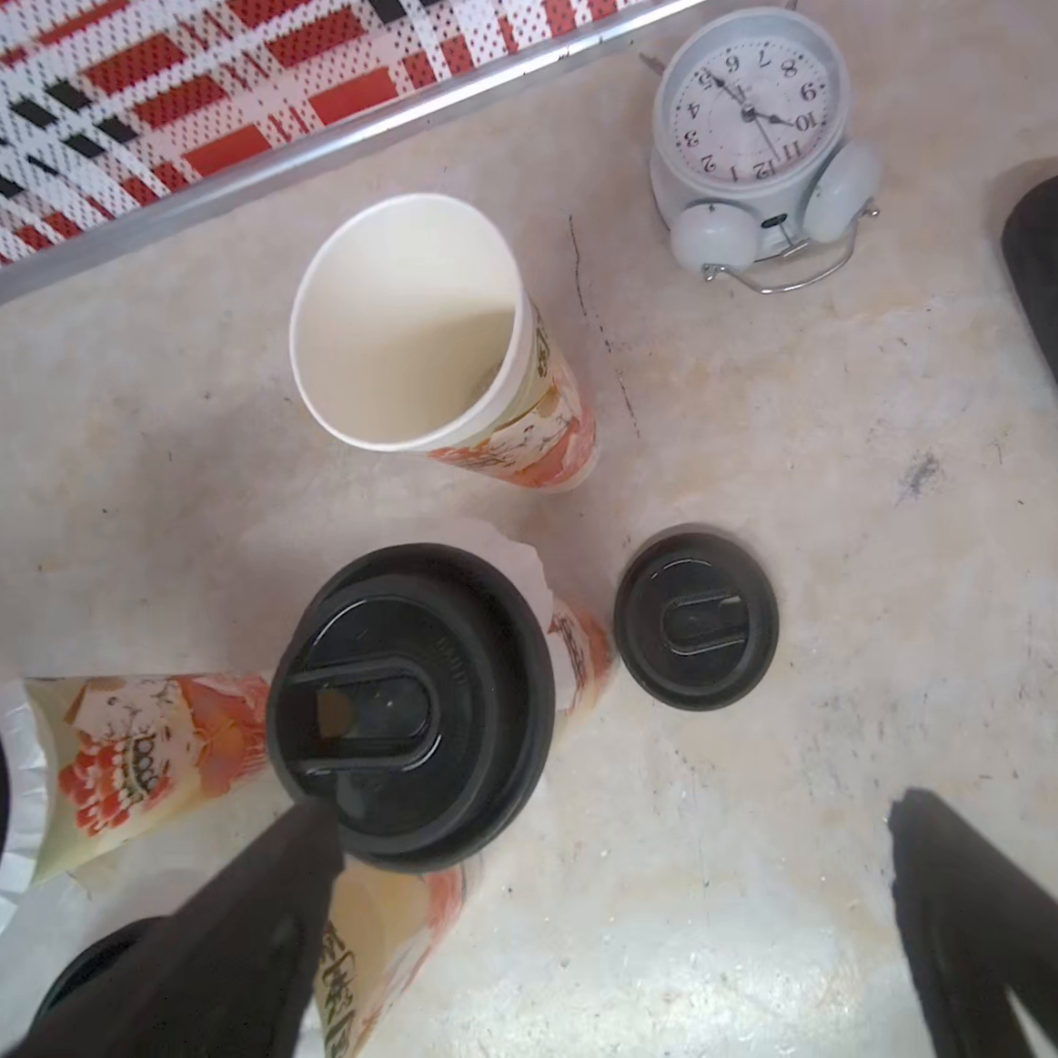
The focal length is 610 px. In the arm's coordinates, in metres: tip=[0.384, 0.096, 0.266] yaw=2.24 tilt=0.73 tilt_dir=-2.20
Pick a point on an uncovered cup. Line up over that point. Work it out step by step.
Uncovered cup: pixel (378, 290)
Going straight down, the gripper lands at: (717, 718)
Error right in the image ≈ -0.114 m
Error up in the image ≈ 0.158 m
Image right, in the arm's axes = (cos(yaw), sin(yaw)) = (cos(2.24), sin(2.24)) = (-0.620, 0.784)
Image up, in the arm's axes = (-sin(yaw), cos(yaw)) = (-0.784, -0.620)
Move = error right · image right + error up · image up = -0.114 · (-0.620, 0.784) + 0.158 · (-0.784, -0.620) = (-0.053, -0.187) m
Goal = tip + move = (0.384, 0.096) + (-0.053, -0.187) = (0.331, -0.091) m
Length of the move = √((-0.053)² + (-0.187)²) = 0.194 m
Lined up to begin with (within 0.02 m)? 0.194 ≥ 0.02, so no
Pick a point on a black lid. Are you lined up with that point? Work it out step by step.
Black lid: pixel (694, 609)
Going straight down, the gripper lands at: (717, 718)
Error right in the image ≈ -0.010 m
Error up in the image ≈ 0.054 m
Image right, in the arm's axes = (cos(yaw), sin(yaw)) = (cos(2.24), sin(2.24)) = (-0.620, 0.784)
Image up, in the arm's axes = (-sin(yaw), cos(yaw)) = (-0.784, -0.620)
Move = error right · image right + error up · image up = -0.010 · (-0.620, 0.784) + 0.054 · (-0.784, -0.620) = (-0.036, -0.041) m
Goal = tip + move = (0.384, 0.096) + (-0.036, -0.041) = (0.348, 0.055) m
Length of the move = √((-0.036)² + (-0.041)²) = 0.055 m
Lined up (within 0.02 m)? 0.055 ≥ 0.02, so no
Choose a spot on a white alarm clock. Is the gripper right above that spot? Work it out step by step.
White alarm clock: pixel (760, 176)
Going straight down, the gripper lands at: (717, 718)
Error right in the image ≈ 0.036 m
Error up in the image ≈ 0.263 m
Image right, in the arm's axes = (cos(yaw), sin(yaw)) = (cos(2.24), sin(2.24)) = (-0.620, 0.784)
Image up, in the arm's axes = (-sin(yaw), cos(yaw)) = (-0.784, -0.620)
Move = error right · image right + error up · image up = 0.036 · (-0.620, 0.784) + 0.263 · (-0.784, -0.620) = (-0.229, -0.135) m
Goal = tip + move = (0.384, 0.096) + (-0.229, -0.135) = (0.155, -0.039) m
Length of the move = √((-0.229)² + (-0.135)²) = 0.266 m
Lined up (within 0.02 m)? 0.266 ≥ 0.02, so no
